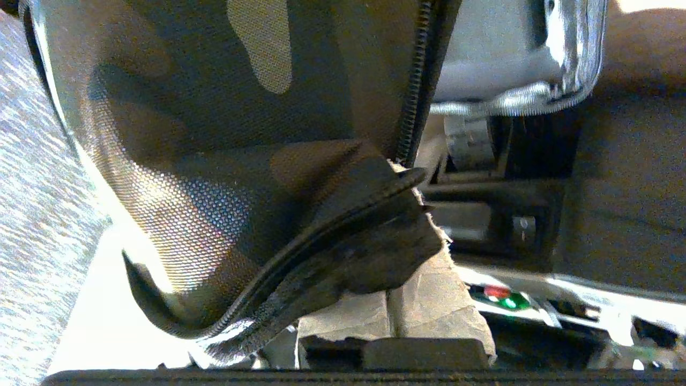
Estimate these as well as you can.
Question: How far from the camera would you say the spot at 563,188 is? In metres, please.
Answer: 0.277 m

